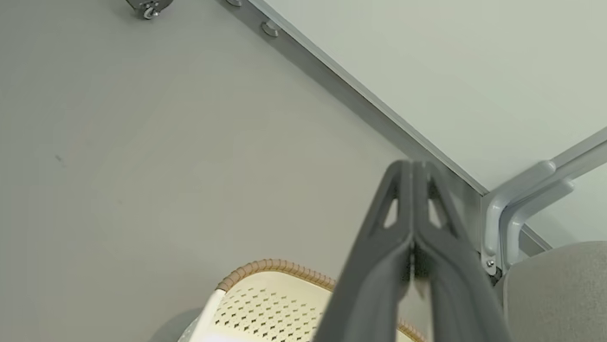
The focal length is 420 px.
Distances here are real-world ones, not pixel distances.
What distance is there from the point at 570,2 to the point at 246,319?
27.75 inches

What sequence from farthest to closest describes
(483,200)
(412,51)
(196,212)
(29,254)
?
(483,200), (412,51), (196,212), (29,254)

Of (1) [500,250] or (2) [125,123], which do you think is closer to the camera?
(2) [125,123]

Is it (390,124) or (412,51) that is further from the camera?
(390,124)

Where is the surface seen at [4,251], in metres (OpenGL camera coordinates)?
(-0.308, -0.085, -0.505)

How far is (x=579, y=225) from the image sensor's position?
0.90 metres

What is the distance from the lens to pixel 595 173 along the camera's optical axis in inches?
31.89

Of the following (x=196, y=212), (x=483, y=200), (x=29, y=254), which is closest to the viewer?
(x=29, y=254)

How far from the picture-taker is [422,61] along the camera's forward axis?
799mm

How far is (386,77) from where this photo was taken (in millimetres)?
847

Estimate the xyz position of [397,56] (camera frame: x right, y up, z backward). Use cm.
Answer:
(18.3, 22.3, -81.3)

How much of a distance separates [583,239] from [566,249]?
33.8 cm

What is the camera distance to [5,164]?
21.70 inches

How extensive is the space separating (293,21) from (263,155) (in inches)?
10.97

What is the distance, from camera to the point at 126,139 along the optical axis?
2.124 ft

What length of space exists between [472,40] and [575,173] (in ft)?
1.26

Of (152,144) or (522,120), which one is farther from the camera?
(522,120)

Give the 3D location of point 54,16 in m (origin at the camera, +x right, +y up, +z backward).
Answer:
(-0.353, 0.222, -0.691)

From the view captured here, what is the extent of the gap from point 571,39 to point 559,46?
2.3 cm

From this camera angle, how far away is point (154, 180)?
63.5cm

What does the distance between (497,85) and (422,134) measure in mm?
196

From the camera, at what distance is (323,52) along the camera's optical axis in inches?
33.99

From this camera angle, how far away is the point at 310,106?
2.927 ft
